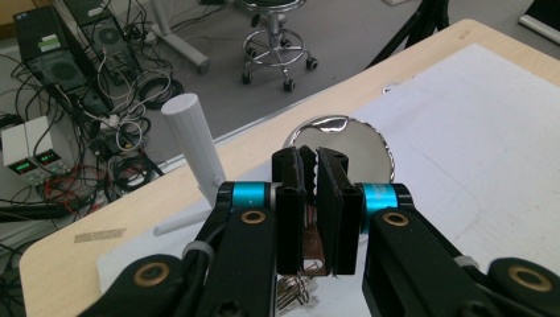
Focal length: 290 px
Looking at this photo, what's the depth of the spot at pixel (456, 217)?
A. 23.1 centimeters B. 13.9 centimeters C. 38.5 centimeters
C
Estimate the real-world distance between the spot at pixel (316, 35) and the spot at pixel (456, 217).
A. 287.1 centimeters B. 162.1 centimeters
B
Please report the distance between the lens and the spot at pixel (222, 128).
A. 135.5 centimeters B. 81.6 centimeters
A
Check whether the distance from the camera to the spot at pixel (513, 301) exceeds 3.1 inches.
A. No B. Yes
A
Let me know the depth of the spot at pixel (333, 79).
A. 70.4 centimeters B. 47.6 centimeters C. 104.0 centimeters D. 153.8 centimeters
D
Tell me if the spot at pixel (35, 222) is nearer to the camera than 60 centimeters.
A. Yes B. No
B
